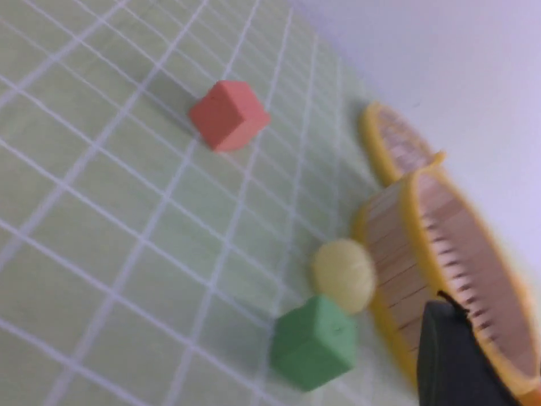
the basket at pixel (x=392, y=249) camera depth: 40.8 centimeters
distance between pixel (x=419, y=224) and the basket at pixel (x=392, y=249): 3.0 centimeters
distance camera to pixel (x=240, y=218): 34.6 centimeters
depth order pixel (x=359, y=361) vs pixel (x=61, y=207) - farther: Pixel (x=359, y=361)
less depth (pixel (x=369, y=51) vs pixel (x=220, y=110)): Pixel (x=220, y=110)
